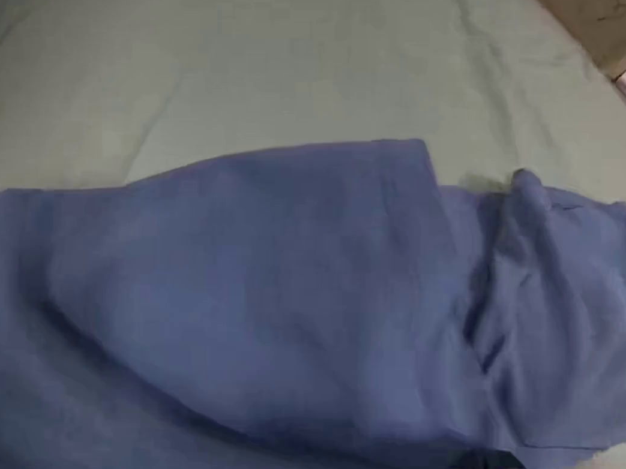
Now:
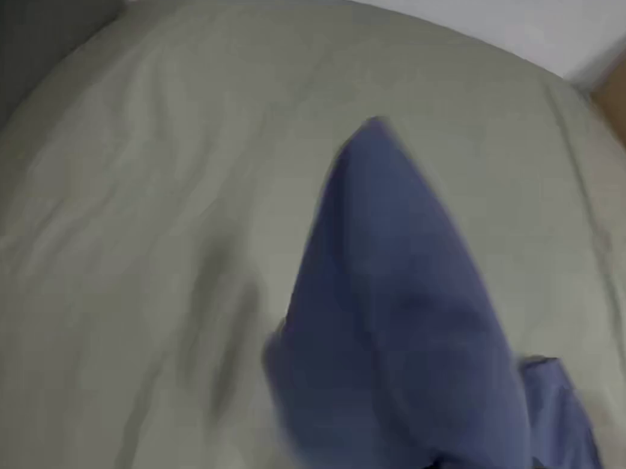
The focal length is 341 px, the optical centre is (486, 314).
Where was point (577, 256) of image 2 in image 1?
[434, 52]
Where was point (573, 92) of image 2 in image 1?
out of view
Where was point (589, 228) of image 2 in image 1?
[466, 34]
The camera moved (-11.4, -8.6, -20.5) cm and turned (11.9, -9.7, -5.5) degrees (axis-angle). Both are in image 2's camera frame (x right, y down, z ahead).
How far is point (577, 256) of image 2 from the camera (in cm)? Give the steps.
Same point in image 1: (434, 52)
Lens distortion: too large to triangulate
Depth by eye ≈ 48.1 cm
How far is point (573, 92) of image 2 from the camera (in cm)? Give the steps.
Same point in image 1: out of view, so can't triangulate
Depth by eye ≈ 95.0 cm
